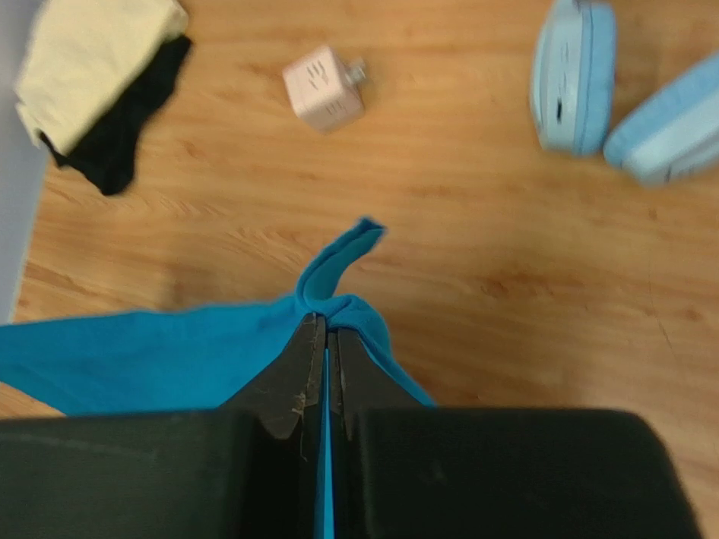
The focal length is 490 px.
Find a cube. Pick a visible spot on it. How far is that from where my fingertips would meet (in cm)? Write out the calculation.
Where the fingertips would meet: pixel (328, 328), depth ≈ 14.9 cm
Cube: pixel (324, 91), depth ≈ 47.9 cm
Ahead = object depth - fingertip depth = 47.9 - 14.9 = 33.0 cm
Right of the fingertips ≈ -0.5 cm
Down from the fingertips ≈ -19.4 cm
Total distance = √(ahead² + right² + down²) = √(33.0² + (-0.5)² + (-19.4)²) = 38.3 cm
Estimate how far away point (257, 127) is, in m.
0.58
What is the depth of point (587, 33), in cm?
34.5
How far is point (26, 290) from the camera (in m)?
0.74
